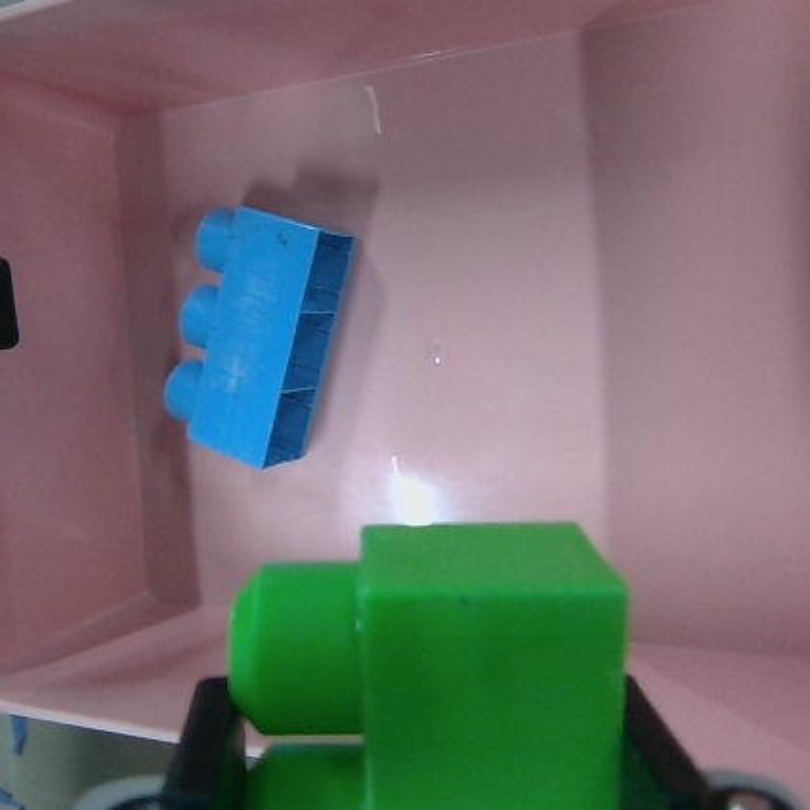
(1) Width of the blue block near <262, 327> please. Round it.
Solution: 6 cm
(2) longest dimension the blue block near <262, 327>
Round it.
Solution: 9 cm
